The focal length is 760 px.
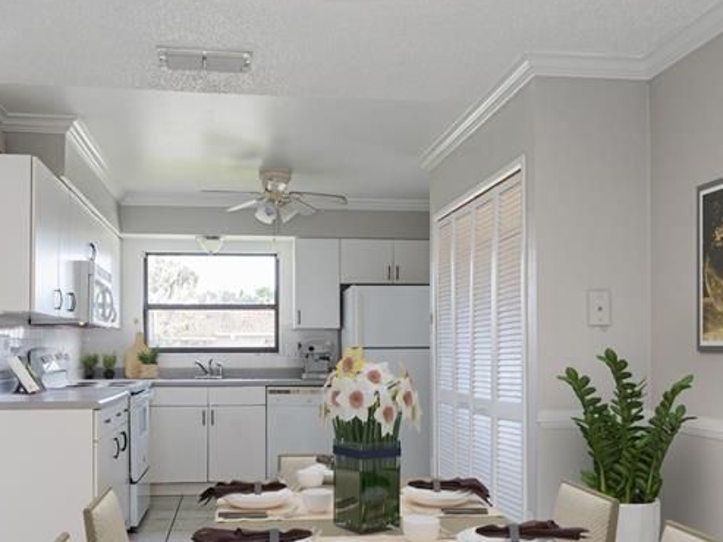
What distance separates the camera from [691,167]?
3.24 meters

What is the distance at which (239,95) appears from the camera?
410 centimetres

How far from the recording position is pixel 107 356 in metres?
6.46

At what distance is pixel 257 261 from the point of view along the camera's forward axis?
7175mm

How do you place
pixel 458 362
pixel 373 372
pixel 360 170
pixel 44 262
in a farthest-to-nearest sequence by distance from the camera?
pixel 360 170 > pixel 458 362 > pixel 44 262 > pixel 373 372

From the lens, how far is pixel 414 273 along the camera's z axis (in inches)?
276

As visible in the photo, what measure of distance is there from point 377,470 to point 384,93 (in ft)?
7.93

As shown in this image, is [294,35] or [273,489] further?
[294,35]

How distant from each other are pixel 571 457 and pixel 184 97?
2.66 metres

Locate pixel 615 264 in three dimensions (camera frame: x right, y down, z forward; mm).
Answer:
(1121, -19, 3495)

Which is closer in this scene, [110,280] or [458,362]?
[458,362]

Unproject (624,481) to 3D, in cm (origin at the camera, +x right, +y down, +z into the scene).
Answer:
(102, 83, 300)

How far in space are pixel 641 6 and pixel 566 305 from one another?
1.22 meters

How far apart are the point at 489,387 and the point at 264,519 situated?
2191mm

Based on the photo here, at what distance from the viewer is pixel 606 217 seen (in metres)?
3.51

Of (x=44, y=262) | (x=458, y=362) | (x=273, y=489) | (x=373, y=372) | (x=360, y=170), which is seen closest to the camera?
(x=373, y=372)

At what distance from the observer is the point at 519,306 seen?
12.1 feet

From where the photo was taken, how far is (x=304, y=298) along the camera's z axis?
6.79 m

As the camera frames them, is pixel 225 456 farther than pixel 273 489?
Yes

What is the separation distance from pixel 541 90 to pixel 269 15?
129cm

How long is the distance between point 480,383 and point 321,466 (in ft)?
5.76

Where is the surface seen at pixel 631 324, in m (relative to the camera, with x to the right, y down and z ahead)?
(1.20, 0.25, 3.48)

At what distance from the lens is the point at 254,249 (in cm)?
716
